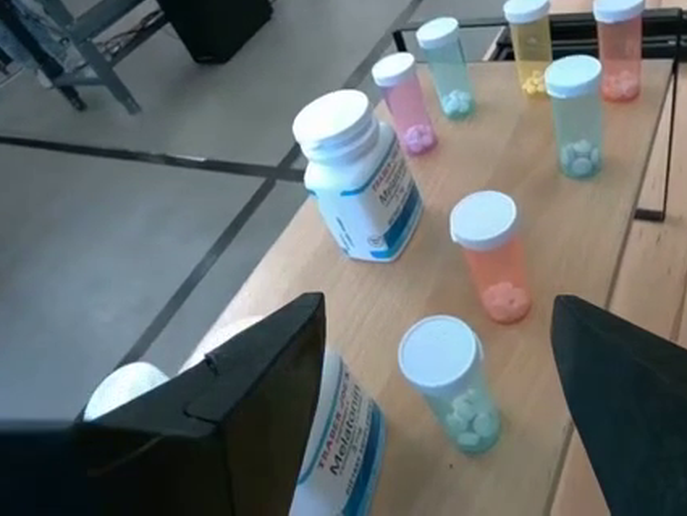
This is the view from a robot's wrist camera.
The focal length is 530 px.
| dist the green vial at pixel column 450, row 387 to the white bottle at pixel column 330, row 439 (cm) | 4.4 |
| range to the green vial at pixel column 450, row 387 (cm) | 16.5 |
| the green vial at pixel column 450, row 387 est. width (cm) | 2.2 |
